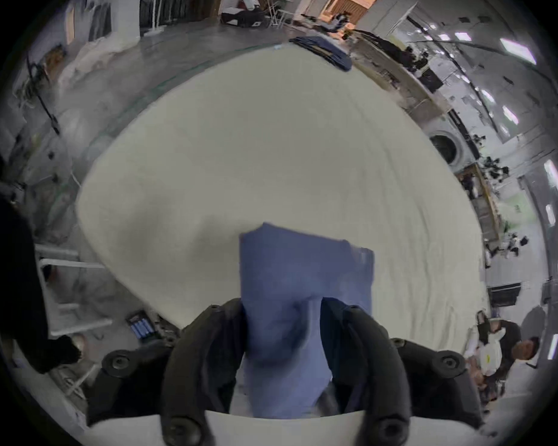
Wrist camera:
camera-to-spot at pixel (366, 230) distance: 278 millimeters
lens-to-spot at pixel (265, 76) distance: 313 millimeters
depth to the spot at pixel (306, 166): 272 millimeters
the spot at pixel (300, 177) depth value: 274 millimeters
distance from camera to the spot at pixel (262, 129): 280 millimeters
